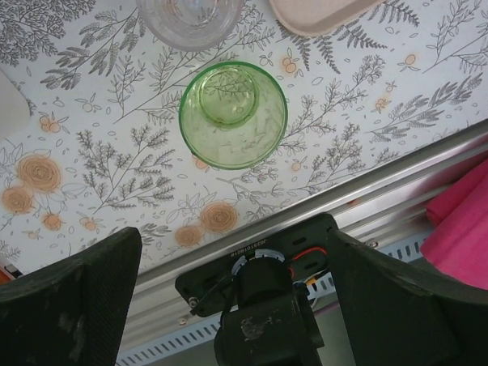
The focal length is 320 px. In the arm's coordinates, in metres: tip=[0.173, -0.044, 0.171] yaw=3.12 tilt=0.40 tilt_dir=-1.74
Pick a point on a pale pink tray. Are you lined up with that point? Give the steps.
Pale pink tray: pixel (309, 18)
Going straight down, the gripper lands at: (226, 162)
Offset right in the image ≈ 0.071 m
Offset up in the image ≈ 0.096 m
Image right, in the arm's axes = (cos(yaw), sin(yaw)) = (cos(3.12), sin(3.12)) = (-1.000, 0.022)
Image up, in the arm's axes = (-sin(yaw), cos(yaw)) = (-0.022, -1.000)
Move = offset right × image right + offset up × image up = 0.071 × (-1.000, 0.022) + 0.096 × (-0.022, -1.000) = (-0.073, -0.094) m
Target = tip + move = (0.173, -0.044) + (-0.073, -0.094) = (0.100, -0.138) m
Length of the move = √((-0.073)² + (-0.094)²) = 0.119 m
Lined up (within 0.02 m)? 0.119 ≥ 0.02, so no
